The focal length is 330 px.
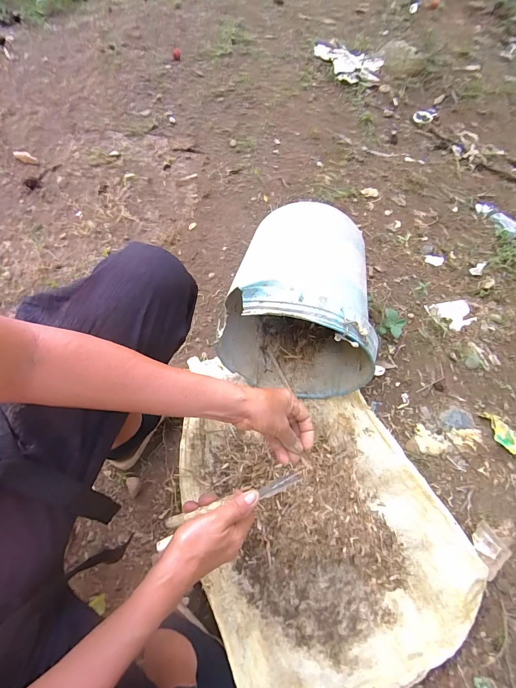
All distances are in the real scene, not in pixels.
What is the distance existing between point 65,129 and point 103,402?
4.335 feet

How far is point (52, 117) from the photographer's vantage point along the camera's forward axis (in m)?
1.21

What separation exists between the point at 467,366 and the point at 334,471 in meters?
0.42

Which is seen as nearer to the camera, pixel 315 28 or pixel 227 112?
pixel 227 112

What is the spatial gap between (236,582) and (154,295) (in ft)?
1.75

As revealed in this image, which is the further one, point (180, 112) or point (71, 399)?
point (180, 112)

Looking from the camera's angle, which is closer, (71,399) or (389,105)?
(71,399)

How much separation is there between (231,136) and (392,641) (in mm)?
1413

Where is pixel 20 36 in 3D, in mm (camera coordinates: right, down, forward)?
(-1128, -1460, 1552)

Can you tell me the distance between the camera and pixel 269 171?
1.11 m

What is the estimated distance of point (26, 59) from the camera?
4.809 feet

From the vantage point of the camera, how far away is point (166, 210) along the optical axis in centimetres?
100.7

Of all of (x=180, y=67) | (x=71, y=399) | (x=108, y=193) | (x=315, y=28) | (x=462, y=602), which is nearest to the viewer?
(x=71, y=399)

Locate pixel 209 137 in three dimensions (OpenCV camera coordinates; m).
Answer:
(-0.173, -0.737, 1.165)

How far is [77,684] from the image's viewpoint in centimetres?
25.5

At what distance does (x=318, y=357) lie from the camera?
0.77m

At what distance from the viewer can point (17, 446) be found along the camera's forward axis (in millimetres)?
335

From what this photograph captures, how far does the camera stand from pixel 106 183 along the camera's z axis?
1046 mm

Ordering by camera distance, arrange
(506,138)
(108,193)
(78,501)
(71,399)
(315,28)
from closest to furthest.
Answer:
(71,399) < (78,501) < (108,193) < (506,138) < (315,28)

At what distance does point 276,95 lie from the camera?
1307 millimetres

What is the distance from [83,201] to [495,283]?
47.64 inches

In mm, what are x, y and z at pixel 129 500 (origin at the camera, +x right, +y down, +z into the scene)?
(-256, 311, 650)

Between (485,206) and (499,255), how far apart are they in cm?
21.6
